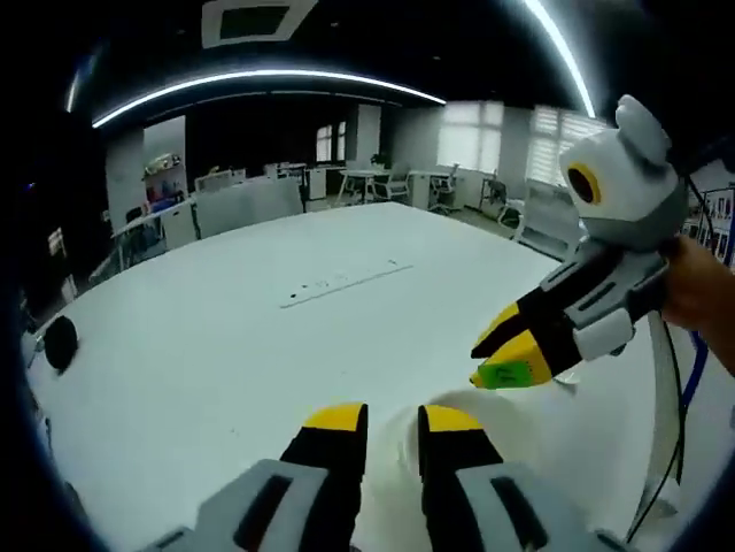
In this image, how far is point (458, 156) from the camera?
4438 millimetres

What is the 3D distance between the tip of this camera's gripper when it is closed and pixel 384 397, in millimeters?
134

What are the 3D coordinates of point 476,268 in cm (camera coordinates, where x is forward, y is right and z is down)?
(53.2, 20.5, -6.1)

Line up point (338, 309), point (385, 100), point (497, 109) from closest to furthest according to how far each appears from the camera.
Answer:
point (338, 309)
point (497, 109)
point (385, 100)

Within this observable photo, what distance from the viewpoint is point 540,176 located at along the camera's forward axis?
3304 mm

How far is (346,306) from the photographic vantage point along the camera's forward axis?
382mm

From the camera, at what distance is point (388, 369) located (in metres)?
0.28

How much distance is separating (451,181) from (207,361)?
15.060 ft

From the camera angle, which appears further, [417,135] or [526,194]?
[417,135]

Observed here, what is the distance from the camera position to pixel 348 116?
4917 millimetres

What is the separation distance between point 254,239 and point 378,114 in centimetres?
626.0

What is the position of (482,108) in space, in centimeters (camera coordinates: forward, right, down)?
(350.7, 191.7, -372.2)

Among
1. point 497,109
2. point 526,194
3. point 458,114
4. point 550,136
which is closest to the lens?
point 526,194

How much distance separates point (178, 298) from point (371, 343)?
0.42 meters

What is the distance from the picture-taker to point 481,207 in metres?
4.33

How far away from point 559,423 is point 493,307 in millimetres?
237

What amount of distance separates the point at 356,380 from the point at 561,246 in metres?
1.75

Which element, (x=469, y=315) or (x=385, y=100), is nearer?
(x=469, y=315)

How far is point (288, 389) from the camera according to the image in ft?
0.79

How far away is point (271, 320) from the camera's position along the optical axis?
0.34 m

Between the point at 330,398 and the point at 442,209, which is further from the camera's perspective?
the point at 442,209

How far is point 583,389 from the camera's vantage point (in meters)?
0.23

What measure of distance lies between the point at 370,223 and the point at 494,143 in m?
4.50

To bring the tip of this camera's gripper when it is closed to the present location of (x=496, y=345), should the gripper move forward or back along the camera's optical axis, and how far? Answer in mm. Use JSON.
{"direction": "forward", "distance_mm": 37}

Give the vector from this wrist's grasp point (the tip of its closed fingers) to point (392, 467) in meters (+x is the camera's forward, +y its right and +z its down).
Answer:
(0.051, 0.007, 0.101)

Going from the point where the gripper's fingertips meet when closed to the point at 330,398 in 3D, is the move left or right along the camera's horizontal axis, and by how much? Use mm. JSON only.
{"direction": "left", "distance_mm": 58}

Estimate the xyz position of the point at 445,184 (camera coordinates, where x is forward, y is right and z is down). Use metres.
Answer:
(4.089, 1.077, -2.047)
